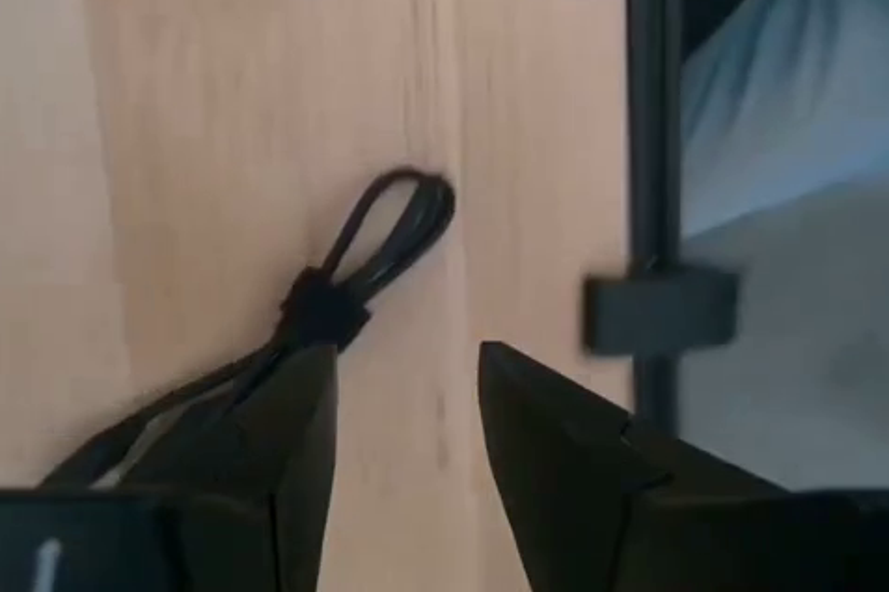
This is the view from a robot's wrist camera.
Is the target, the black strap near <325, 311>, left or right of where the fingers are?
Left.

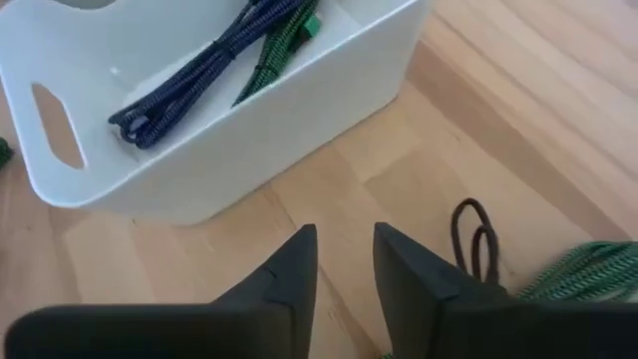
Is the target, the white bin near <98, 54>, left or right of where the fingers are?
Left.

